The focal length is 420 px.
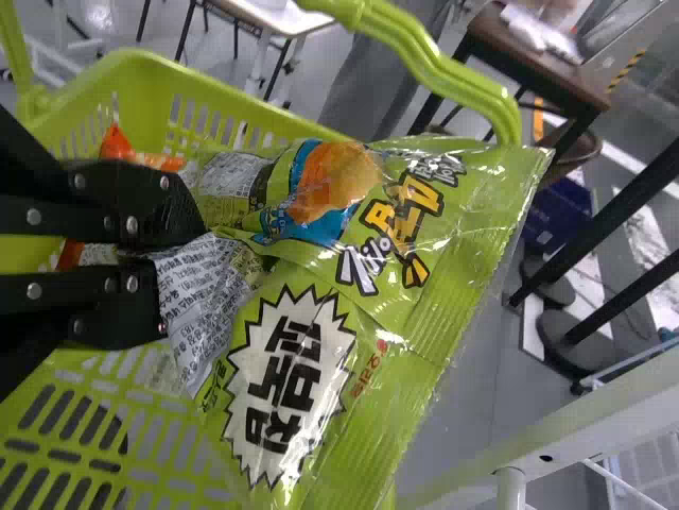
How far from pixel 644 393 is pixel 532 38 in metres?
1.016

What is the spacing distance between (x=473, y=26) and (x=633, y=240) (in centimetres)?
267.2

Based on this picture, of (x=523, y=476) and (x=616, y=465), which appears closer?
(x=523, y=476)

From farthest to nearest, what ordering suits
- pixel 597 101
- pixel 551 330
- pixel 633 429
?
pixel 551 330 → pixel 597 101 → pixel 633 429

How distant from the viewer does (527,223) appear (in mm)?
2283

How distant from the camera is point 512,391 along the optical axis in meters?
1.567

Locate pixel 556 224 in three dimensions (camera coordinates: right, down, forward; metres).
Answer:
(1.115, -0.147, 2.187)

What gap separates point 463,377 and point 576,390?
52.4 centimetres

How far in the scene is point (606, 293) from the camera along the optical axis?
226.9 cm

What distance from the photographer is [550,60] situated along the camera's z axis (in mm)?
951

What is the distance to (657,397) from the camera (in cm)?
14.4

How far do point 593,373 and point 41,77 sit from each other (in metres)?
2.491

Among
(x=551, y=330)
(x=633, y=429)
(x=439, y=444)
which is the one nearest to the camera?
(x=633, y=429)

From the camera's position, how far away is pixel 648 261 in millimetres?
2724

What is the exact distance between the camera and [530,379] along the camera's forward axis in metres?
1.641

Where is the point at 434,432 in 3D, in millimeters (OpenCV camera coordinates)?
(287, 575, 1325)

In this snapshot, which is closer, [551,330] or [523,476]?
[523,476]

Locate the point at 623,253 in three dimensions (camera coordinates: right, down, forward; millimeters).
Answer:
(1812, 6, 2693)

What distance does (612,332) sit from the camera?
2.047 meters

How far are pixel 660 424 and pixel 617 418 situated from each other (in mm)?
13

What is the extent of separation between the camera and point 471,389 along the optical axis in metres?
1.500

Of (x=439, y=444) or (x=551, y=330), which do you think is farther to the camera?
(x=551, y=330)

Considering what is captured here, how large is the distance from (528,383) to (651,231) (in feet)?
7.471
